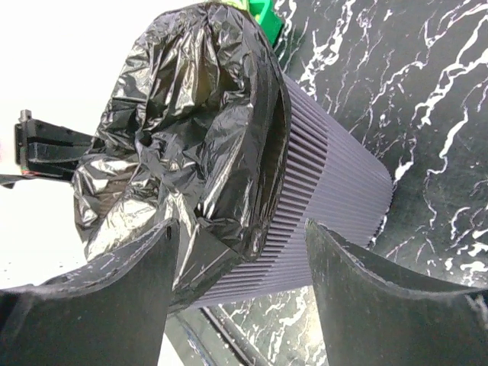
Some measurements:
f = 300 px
forward fingertip travel left to the trash bag at pixel [188, 148]:
0.086 metres
the trash bag at pixel [188, 148] L/R of the gripper:
Left
